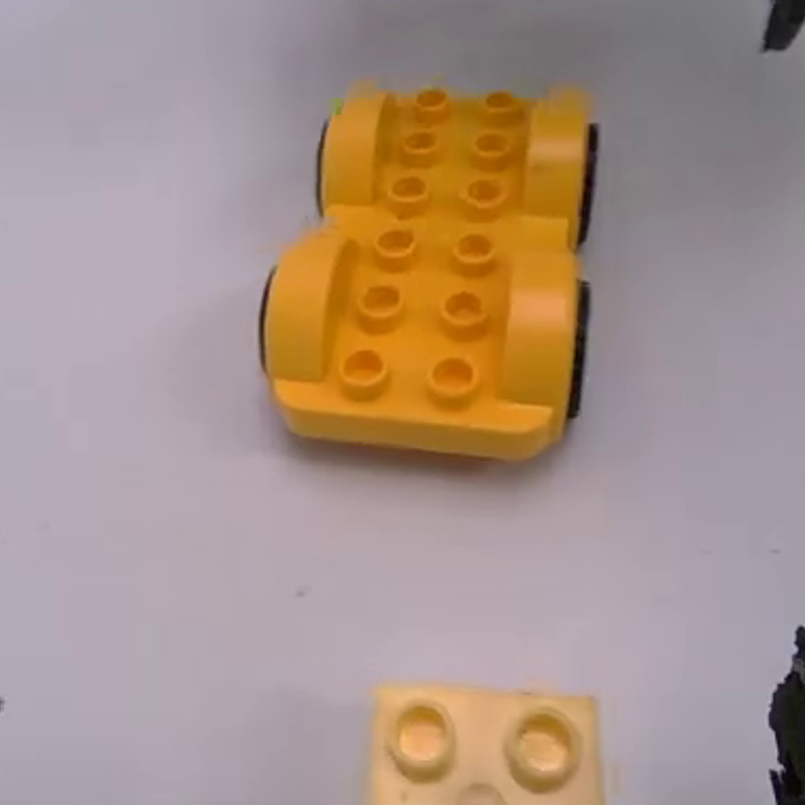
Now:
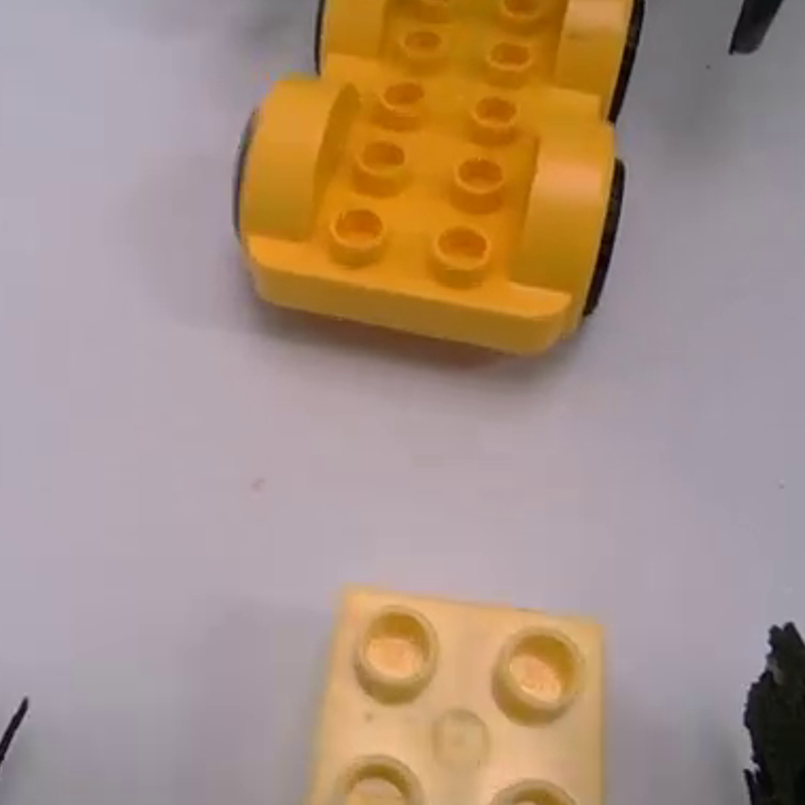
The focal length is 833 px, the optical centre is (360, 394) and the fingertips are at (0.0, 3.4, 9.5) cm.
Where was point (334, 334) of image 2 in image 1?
[353, 456]
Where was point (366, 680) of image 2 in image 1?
[399, 764]
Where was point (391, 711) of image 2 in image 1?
[422, 789]
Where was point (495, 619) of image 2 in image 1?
[502, 703]
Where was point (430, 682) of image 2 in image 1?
[452, 762]
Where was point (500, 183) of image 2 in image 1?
[481, 315]
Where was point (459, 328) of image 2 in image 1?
[460, 444]
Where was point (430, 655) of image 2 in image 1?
[449, 738]
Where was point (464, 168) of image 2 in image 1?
[450, 303]
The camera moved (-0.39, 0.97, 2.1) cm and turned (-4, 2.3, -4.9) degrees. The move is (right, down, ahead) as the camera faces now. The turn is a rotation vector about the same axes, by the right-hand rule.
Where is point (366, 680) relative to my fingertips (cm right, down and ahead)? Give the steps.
Same point in image 1: (399, 764)
Lens distortion: small
Corrected for the turn = (399, 764) rotated by (4, -2.3, 4.9) degrees = (337, 697)
Disparity in x = 337 - 366 = -29 px
Pixels from centre = 337 - 360 = -23 px
Depth = (focal length * move right - pixels from centre * move ahead) / disparity = (833 * (-0.39) - (-23) * 2.1) / (-29) = (-324.87 - (-48.3)) / (-29) = -276.57 / (-29) = 9.5 cm
Right of the camera = (x - centre x) * depth / focal length = (366 - 360) * 9.5 / 833 = 0.1 cm
Down from the camera = (y - centre y) * depth / focal length = (680 - 394) * 9.5 / 833 = 3.3 cm
From the fingertips = (right, down, depth) - fingertips = (0.1, 3.3, 9.5) - (0.0, 3.4, 9.5) = (0.1, -0.1, 0.0) cm
Would the fingertips close on that exact spot? yes
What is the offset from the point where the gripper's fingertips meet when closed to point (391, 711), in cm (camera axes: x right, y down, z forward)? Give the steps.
Same point in image 1: (422, 789)
Lens distortion: small
Corrected for the turn = (422, 789) rotated by (4, -2.3, 4.9) degrees = (357, 722)
Disparity in x = 357 - 391 = -34 px
Pixels from centre = 357 - 360 = -3 px
Depth = (focal length * move right - pixels from centre * move ahead) / disparity = (833 * (-0.39) - (-3) * 2.1) / (-34) = (-324.87 - (-6.3)) / (-34) = -318.57 / (-34) = 9.4 cm
Right of the camera = (x - centre x) * depth / focal length = (391 - 360) * 9.4 / 833 = 0.3 cm
Down from the camera = (y - centre y) * depth / focal length = (711 - 394) * 9.4 / 833 = 3.6 cm
From the fingertips = (right, down, depth) - fingertips = (0.3, 3.6, 9.4) - (0.0, 3.4, 9.5) = (0.3, 0.2, -0.1) cm
Would the fingertips close on that exact spot? yes
